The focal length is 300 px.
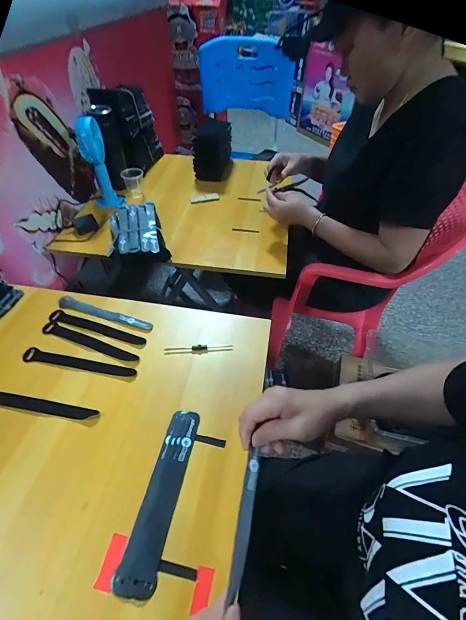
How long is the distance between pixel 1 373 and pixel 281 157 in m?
0.728

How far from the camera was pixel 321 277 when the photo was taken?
2.413 ft

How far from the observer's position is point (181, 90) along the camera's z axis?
4.634 ft

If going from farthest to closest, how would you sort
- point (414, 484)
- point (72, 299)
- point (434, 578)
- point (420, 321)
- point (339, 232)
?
point (420, 321)
point (339, 232)
point (72, 299)
point (414, 484)
point (434, 578)

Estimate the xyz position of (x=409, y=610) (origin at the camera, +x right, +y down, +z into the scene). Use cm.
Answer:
(13.6, 23.3, 23.2)

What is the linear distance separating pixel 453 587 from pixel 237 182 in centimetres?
104.7

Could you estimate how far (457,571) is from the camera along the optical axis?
21.5 centimetres

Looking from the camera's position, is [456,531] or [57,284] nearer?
[456,531]

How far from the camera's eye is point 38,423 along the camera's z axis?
431mm

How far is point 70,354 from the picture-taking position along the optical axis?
20.02 inches

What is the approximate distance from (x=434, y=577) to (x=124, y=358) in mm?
450

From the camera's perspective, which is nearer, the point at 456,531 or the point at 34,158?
the point at 456,531

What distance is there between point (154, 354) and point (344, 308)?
581mm

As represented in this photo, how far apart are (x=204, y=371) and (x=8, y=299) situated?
1.349ft

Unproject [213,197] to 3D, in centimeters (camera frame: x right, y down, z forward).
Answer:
(-5.8, -33.9, 90.1)

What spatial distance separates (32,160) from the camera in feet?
2.277

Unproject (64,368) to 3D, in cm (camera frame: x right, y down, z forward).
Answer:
(-27.6, 9.6, 49.2)

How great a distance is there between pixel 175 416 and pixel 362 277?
1.745 feet

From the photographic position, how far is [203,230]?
814 mm

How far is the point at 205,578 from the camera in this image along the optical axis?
1.061ft

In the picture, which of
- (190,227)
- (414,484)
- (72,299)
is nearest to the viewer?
(414,484)

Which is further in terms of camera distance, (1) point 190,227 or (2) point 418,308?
(2) point 418,308

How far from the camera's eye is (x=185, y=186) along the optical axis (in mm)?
975
